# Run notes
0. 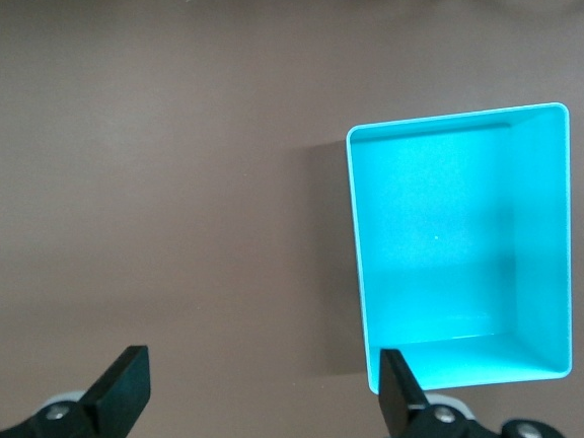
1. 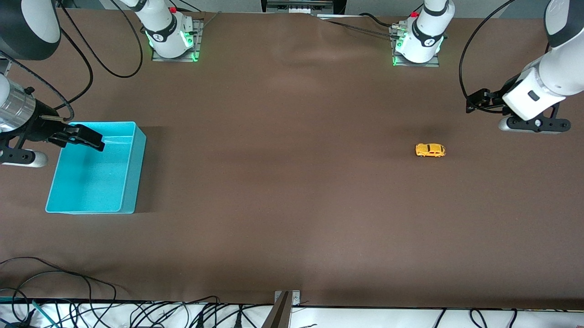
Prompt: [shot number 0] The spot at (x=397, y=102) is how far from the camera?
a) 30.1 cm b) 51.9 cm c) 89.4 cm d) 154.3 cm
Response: b

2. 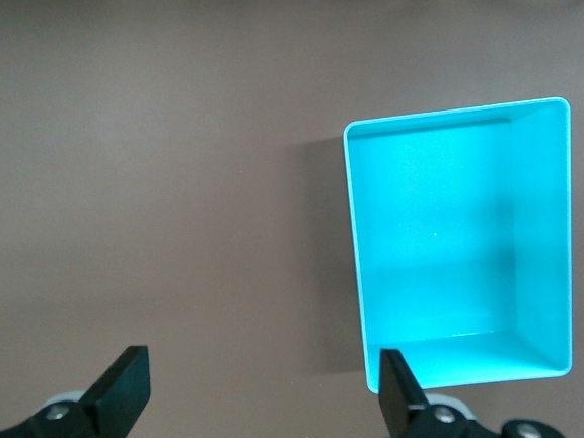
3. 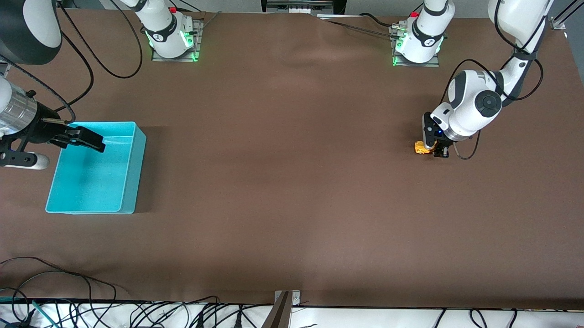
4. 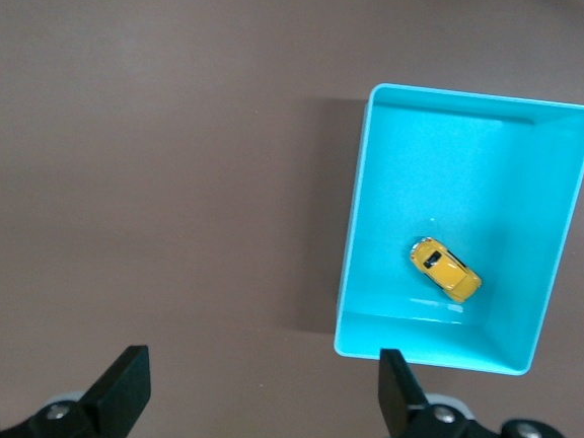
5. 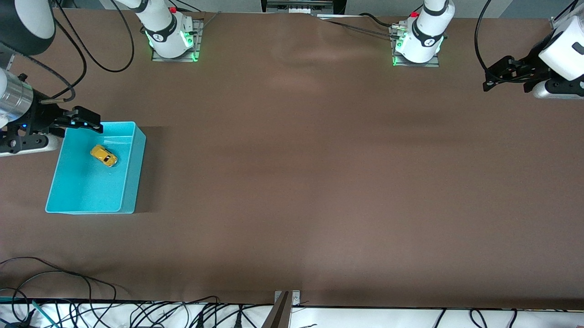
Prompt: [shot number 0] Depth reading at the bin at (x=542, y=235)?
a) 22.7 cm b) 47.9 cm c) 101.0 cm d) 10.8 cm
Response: b

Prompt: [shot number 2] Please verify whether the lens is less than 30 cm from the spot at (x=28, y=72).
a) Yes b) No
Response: b

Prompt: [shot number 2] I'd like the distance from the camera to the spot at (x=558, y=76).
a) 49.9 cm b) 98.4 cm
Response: a

